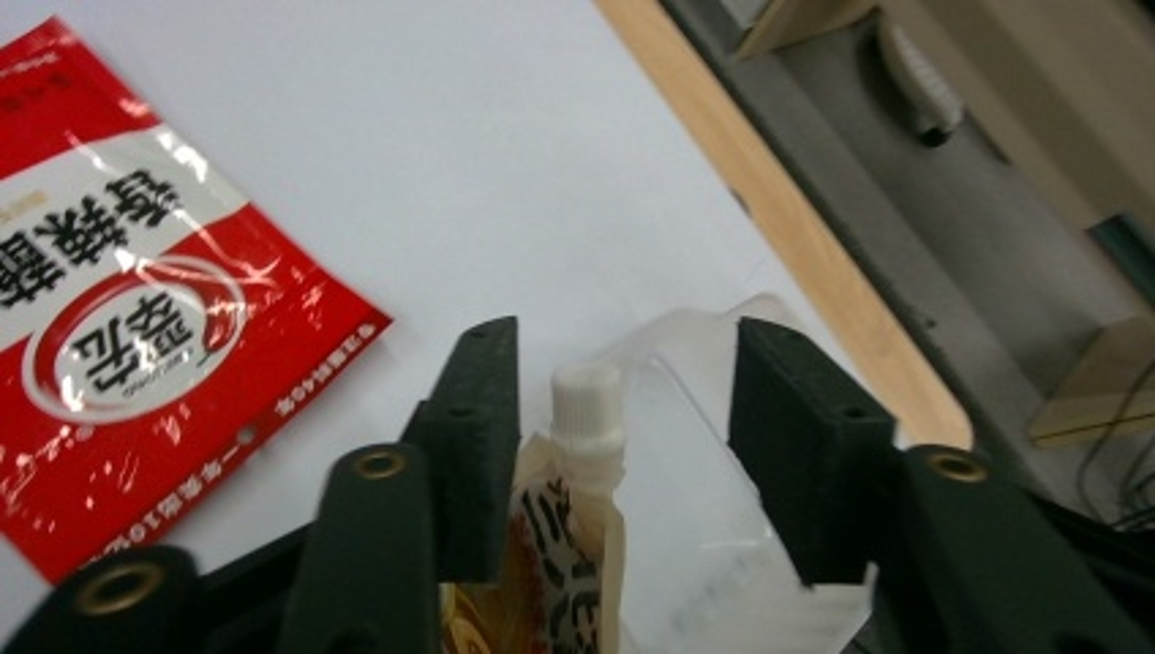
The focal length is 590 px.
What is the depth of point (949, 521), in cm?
5.6
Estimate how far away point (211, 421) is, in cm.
24.8
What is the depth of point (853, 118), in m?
1.574
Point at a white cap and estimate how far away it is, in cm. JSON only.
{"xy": [587, 434], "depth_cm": 13.7}
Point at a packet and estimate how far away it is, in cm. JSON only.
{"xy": [181, 331], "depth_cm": 26.1}
